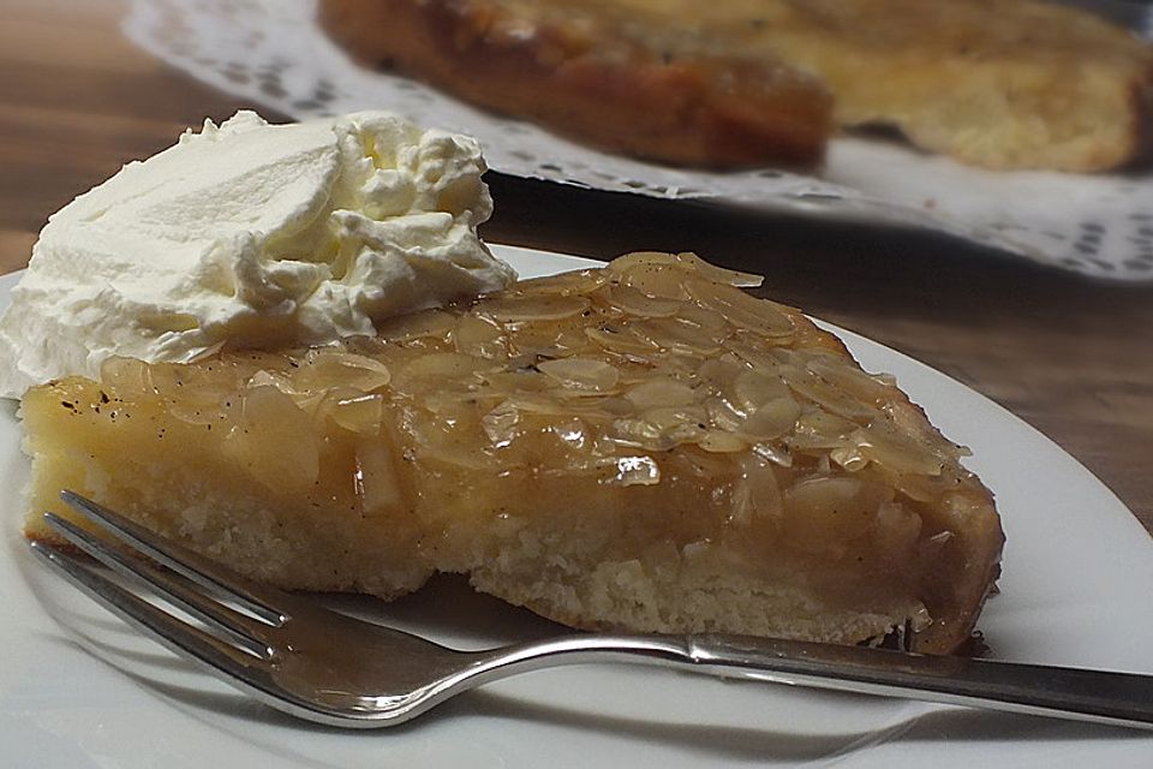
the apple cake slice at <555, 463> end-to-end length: 11.7cm
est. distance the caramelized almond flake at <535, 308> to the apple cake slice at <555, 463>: 3.9cm
